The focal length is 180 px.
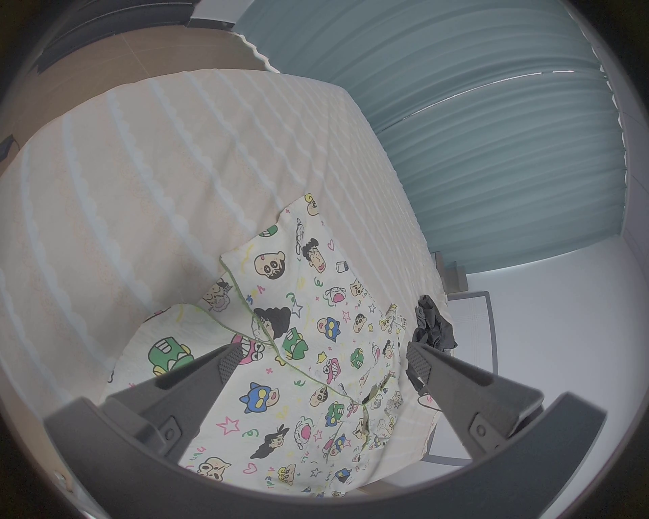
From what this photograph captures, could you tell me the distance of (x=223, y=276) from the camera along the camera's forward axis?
19.2 cm

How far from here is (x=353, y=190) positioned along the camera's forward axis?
49.5 centimetres

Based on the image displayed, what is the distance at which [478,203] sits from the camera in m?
1.10

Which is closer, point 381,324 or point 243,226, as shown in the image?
point 243,226

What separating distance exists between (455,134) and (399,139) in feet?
1.35

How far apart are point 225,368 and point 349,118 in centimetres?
91.1

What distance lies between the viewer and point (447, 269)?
1709 millimetres

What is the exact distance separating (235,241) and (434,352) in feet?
0.77

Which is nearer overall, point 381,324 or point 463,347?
point 381,324

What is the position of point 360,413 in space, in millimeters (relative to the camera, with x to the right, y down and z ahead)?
(80, 344, 308)

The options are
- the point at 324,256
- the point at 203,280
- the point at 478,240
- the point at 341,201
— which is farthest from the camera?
the point at 478,240

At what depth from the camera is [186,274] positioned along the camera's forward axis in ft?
0.53

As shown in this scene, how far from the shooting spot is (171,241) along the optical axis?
15.6cm

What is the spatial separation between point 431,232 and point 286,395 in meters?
1.74

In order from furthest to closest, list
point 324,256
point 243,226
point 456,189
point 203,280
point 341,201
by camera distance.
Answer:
point 456,189, point 341,201, point 324,256, point 243,226, point 203,280

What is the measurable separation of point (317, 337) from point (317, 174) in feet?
1.11

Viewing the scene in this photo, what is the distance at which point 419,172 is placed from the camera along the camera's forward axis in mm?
1172

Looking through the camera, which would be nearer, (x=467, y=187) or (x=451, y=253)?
(x=467, y=187)

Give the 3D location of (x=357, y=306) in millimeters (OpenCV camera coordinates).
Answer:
(73, 105, 383)

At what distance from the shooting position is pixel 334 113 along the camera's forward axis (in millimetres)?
540

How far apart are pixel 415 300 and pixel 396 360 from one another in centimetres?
36.6

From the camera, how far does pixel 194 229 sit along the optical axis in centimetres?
17.8

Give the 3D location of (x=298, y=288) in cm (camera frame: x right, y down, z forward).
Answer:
(-4.1, 4.6, 27.2)
